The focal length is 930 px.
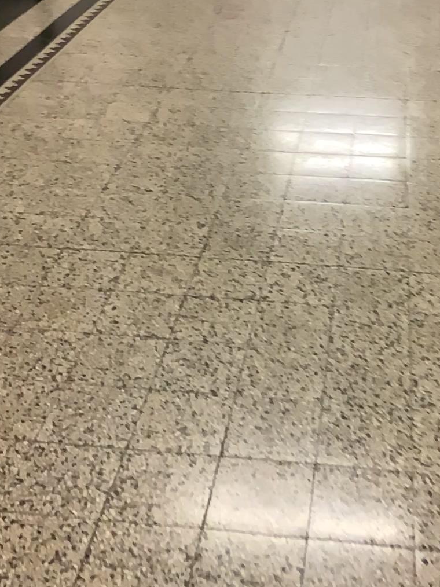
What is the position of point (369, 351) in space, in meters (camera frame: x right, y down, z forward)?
(0.37, 0.14, 2.27)

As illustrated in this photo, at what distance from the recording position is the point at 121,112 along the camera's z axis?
3.64 m

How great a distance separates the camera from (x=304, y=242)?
2.73 meters

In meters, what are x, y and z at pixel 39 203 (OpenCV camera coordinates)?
(-0.58, -0.29, 3.00)

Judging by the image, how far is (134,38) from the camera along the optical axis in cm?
446

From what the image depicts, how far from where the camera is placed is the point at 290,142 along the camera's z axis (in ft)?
11.0

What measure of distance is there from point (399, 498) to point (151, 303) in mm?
912

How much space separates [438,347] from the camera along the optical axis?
7.47 feet

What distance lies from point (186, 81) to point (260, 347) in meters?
1.94

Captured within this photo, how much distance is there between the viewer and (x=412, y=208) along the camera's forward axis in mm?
2895

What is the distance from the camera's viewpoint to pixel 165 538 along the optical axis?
1.78 metres

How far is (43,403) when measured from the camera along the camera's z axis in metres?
2.14

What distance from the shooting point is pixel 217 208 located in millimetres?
2929

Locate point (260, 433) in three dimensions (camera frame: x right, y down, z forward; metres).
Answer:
(0.09, 0.30, 2.03)
